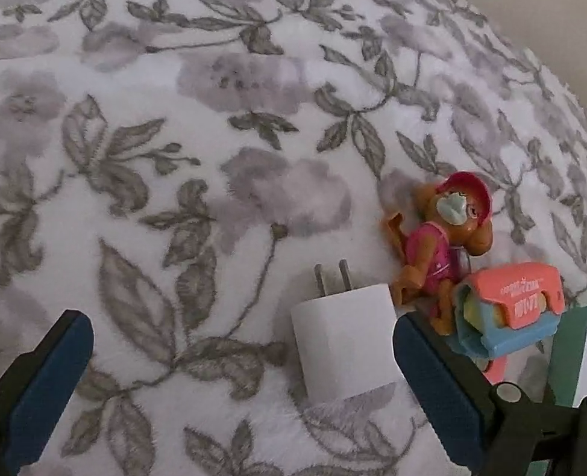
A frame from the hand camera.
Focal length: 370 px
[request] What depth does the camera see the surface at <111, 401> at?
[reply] About 5.2 inches.
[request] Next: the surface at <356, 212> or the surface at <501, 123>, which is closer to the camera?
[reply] The surface at <356, 212>.
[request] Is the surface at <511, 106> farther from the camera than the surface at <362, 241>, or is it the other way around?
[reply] The surface at <511, 106>.
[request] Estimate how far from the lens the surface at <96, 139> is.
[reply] About 6.4 inches.
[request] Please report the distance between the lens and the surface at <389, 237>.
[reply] About 7.5 inches.
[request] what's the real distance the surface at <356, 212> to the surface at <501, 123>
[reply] About 6.5 inches.
